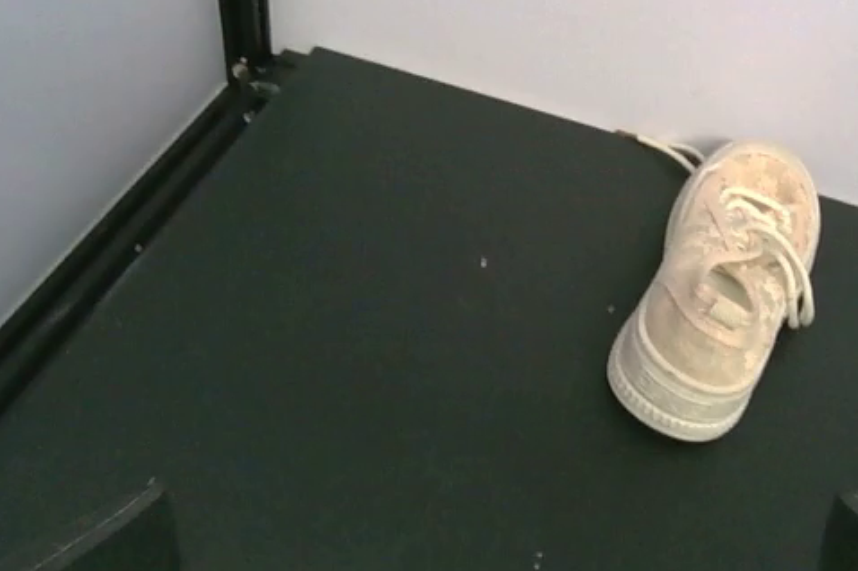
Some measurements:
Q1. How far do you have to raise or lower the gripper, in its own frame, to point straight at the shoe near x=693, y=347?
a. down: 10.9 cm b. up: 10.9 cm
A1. a

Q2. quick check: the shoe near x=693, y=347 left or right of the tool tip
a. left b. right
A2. b

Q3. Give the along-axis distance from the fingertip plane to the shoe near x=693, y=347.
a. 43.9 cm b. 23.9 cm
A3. b

